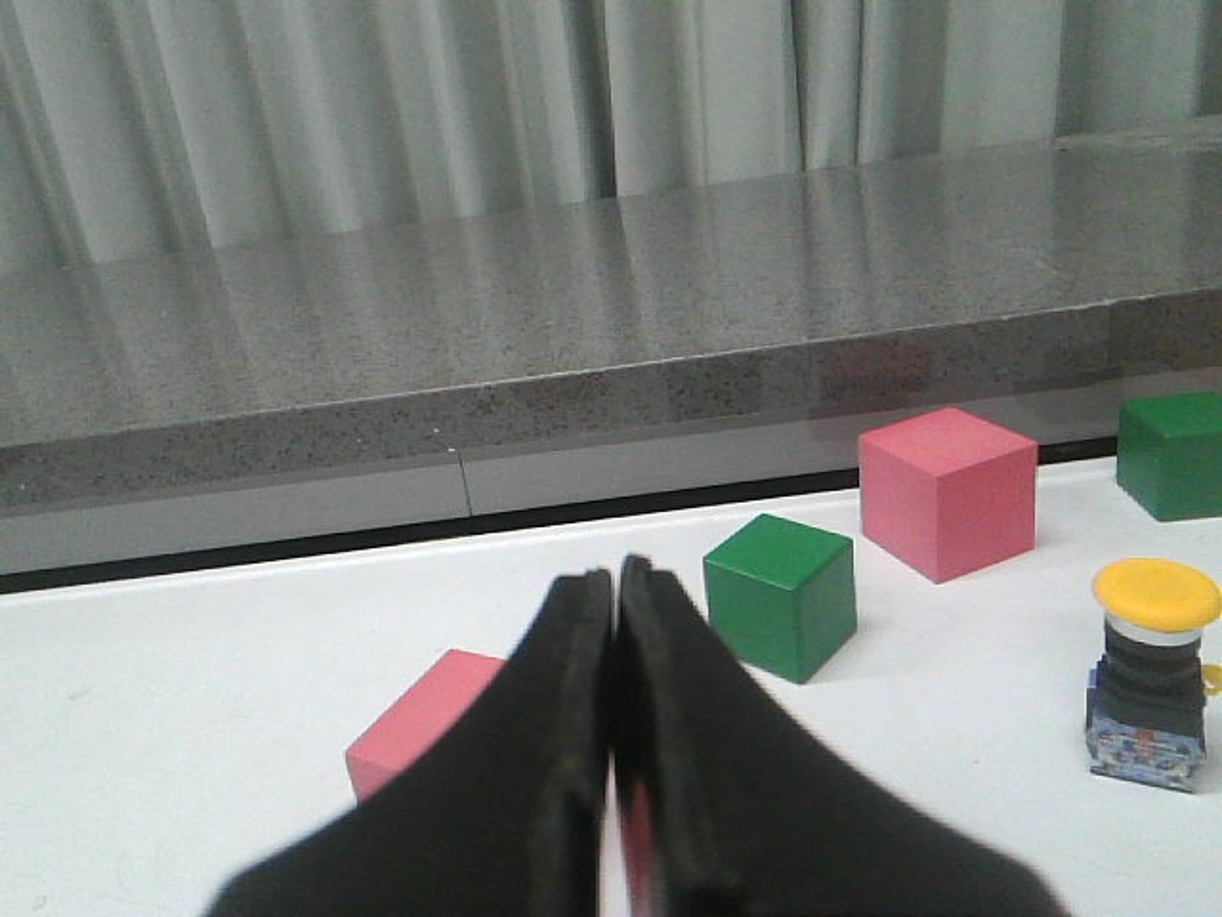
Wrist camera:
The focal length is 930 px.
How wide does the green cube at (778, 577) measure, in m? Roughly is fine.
That'd be about 0.07 m.
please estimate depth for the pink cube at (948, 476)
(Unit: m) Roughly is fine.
It's about 0.44 m away.
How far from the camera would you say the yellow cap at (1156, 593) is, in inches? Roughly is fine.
13 in, roughly.
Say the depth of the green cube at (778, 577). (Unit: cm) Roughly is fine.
I'd say 40 cm.
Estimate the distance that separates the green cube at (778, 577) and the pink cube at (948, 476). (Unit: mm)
~106 mm
